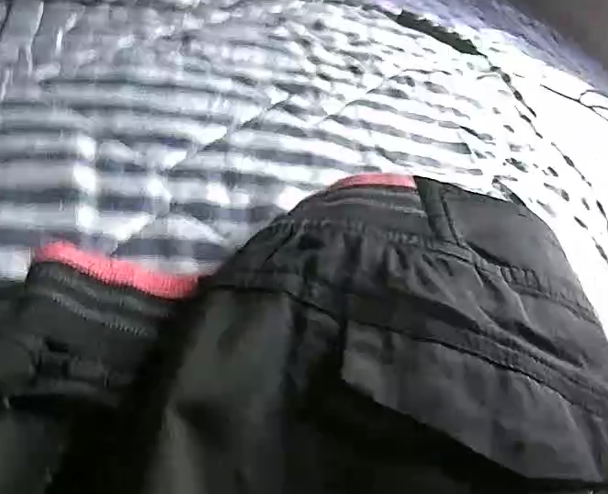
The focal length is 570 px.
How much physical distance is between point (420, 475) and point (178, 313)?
0.078 m

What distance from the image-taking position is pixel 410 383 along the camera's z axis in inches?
5.60

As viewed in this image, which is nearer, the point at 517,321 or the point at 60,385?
the point at 60,385

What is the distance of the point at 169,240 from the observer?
0.194 m

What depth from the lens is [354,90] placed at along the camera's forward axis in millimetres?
330

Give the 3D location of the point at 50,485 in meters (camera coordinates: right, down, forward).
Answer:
(-0.055, 0.051, 0.107)

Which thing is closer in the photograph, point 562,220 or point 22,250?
point 22,250

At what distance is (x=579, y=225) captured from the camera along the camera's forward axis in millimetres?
318

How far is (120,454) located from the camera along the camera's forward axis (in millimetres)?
117

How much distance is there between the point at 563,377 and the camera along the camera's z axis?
0.163 meters

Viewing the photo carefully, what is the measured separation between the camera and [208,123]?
0.839 feet

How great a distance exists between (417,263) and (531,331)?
4.3cm

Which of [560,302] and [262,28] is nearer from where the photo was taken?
[560,302]

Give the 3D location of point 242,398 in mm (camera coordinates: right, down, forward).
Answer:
(-15, 36, 132)

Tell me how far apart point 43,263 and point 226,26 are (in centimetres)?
25.2

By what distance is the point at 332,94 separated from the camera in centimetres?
31.7

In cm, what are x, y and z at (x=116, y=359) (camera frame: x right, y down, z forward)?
(-4.8, 2.8, 13.7)

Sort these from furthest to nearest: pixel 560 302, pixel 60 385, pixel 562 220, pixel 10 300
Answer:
pixel 562 220 → pixel 560 302 → pixel 10 300 → pixel 60 385

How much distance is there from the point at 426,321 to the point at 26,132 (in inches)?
6.89

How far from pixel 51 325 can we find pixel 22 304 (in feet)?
0.040

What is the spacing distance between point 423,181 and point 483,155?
0.427 ft

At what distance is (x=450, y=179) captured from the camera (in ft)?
0.951

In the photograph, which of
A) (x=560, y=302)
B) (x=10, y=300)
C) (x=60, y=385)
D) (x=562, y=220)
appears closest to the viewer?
(x=60, y=385)
